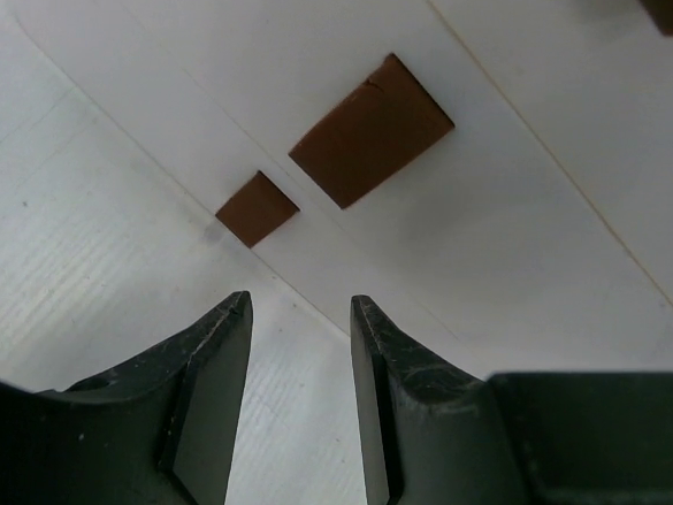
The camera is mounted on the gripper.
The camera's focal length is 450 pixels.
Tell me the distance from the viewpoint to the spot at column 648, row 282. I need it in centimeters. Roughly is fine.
10 cm
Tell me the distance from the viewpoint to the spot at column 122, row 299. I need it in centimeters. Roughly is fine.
18 cm
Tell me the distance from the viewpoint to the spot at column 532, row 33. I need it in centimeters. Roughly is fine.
8 cm
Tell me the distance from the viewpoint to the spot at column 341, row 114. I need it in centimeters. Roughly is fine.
10 cm
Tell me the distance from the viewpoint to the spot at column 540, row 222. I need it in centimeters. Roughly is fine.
10 cm
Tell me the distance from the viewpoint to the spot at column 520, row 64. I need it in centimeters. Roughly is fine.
8 cm
